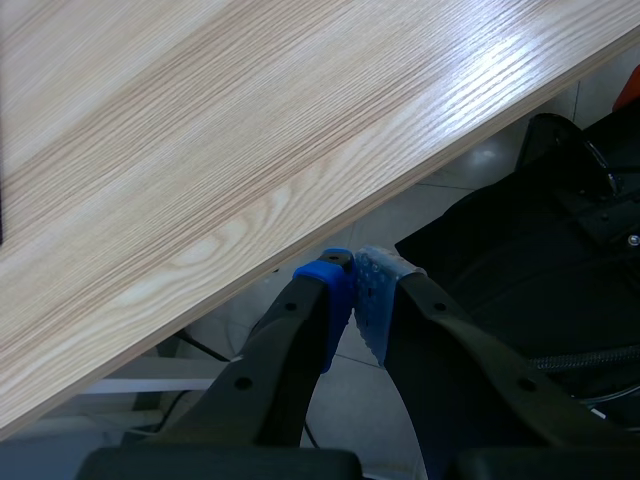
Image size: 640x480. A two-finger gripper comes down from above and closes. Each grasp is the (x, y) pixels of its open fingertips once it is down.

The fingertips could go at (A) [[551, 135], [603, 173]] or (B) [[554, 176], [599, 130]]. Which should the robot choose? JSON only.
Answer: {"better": "B", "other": "too_narrow"}

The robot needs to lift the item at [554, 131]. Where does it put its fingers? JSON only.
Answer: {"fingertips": [[556, 163], [590, 137]]}

